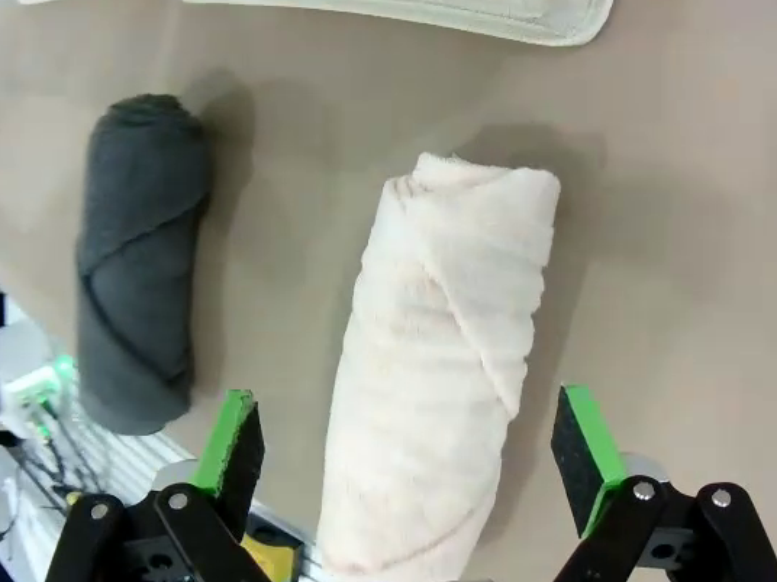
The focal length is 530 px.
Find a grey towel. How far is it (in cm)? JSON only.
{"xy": [141, 262], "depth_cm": 25.9}
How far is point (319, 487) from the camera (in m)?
0.30
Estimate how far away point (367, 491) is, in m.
0.20
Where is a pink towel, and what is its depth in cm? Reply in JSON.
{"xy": [437, 407], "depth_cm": 19.3}
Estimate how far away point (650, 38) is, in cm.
19.5
